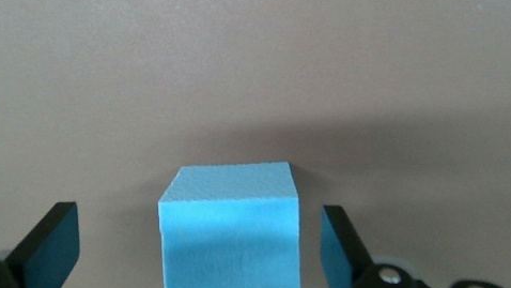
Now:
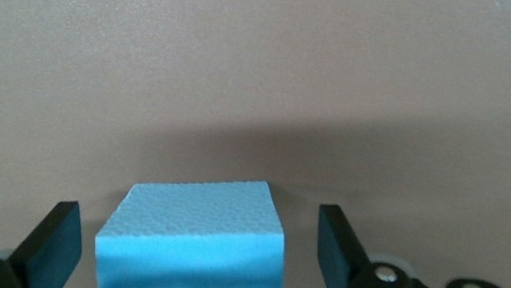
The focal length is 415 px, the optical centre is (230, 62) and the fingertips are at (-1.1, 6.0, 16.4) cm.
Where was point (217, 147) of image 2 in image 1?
[247, 136]
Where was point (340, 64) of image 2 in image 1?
[346, 62]
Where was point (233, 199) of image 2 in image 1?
[260, 175]
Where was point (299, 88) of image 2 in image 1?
[312, 84]
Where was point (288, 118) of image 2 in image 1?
[304, 110]
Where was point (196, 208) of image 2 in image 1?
[231, 182]
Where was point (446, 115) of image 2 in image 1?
[439, 104]
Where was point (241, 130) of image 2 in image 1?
[265, 121]
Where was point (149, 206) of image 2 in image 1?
[194, 181]
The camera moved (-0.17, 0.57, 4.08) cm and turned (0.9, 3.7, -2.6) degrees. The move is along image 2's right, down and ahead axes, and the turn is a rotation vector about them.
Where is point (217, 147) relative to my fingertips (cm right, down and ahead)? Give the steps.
Match in image 1: (247, 136)
Lens distortion: small
Without the rotation = (247, 136) rotated by (-0.9, -3.7, 2.6) degrees = (217, 143)
Shift in y = 143 - 147 = -4 px, too small to triangulate
Estimated depth ~ 18.5 cm
Right of the camera = (x - centre x) * depth / focal length = (217 - 230) * 18.5 / 415 = -0.6 cm
Down from the camera = (y - centre y) * depth / focal length = (147 - 62) * 18.5 / 415 = 3.8 cm
Offset = (right, down, depth) - fingertips = (-0.6, 3.8, 18.5) - (-1.1, 6.0, 16.4) = (0.5, -2.2, 2.1) cm
Is that point where the fingertips would close? no
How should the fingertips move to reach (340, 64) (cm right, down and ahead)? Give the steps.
Match in image 1: (346, 62)
Lens distortion: small
Without the rotation = (346, 62) rotated by (-0.9, -3.7, 2.6) degrees = (317, 73)
Shift in x = 317 - 340 = -23 px
Pixels from centre = 317 - 230 = 87 px
Depth = (focal length * move right - pixels from centre * move ahead) / shift = (415 * (-0.17) - 87 * 4.08) / (-23) = (-70.55 - 354.96) / (-23) = -425.51 / (-23) = 18.5 cm
Right of the camera = (x - centre x) * depth / focal length = (340 - 230) * 18.5 / 415 = 4.9 cm
Down from the camera = (y - centre y) * depth / focal length = (64 - 62) * 18.5 / 415 = 0.1 cm
Offset = (right, down, depth) - fingertips = (4.9, 0.1, 18.5) - (-1.1, 6.0, 16.4) = (6.0, -5.9, 2.1) cm
Is that point where the fingertips would close? no
